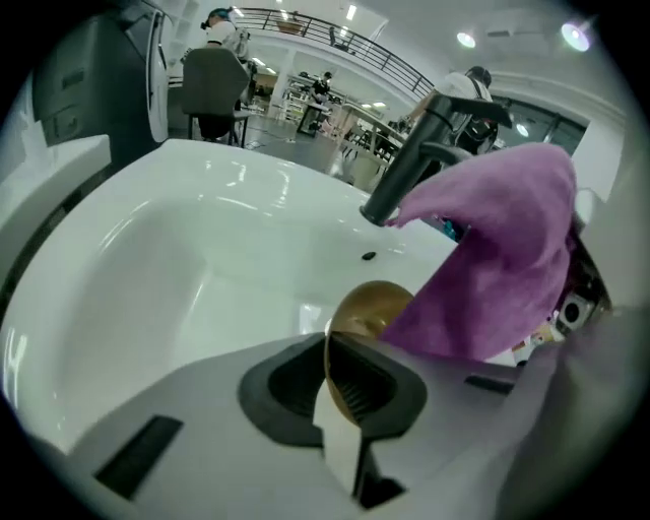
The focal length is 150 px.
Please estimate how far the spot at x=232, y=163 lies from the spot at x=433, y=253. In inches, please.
roughly 13 in

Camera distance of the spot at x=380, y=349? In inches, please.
roughly 3 in

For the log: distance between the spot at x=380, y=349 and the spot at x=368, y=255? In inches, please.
roughly 5 in

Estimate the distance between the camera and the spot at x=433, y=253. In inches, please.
roughly 9 in

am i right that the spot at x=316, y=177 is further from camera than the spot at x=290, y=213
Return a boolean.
true

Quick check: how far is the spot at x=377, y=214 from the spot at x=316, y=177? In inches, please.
roughly 4 in

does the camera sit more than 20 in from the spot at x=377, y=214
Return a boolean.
false

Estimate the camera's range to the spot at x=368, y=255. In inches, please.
roughly 7 in

